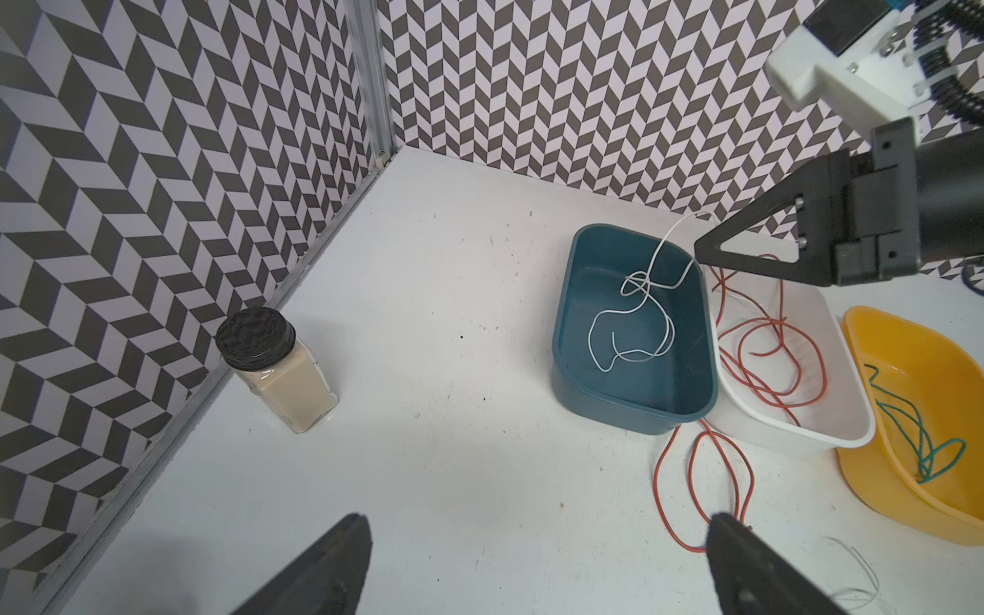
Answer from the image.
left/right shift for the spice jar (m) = 0.184 to the left
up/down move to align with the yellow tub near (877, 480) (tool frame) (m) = 0.193 down
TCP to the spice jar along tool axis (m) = 0.169
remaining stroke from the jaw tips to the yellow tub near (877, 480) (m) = 0.176
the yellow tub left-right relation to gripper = right
